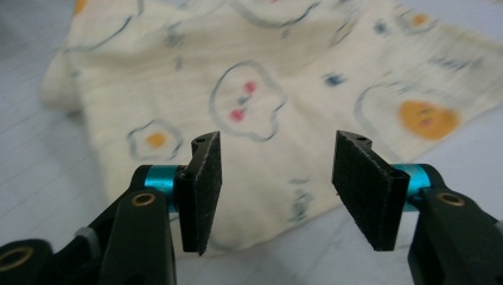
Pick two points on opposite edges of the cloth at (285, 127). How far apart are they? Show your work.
Real size ~ 24.2 cm
Edges: (87, 127), (459, 127)
Size in pixels = 459 - 87 = 372 px
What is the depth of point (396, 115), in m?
0.174
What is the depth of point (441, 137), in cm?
16.4
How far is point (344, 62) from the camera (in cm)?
20.4
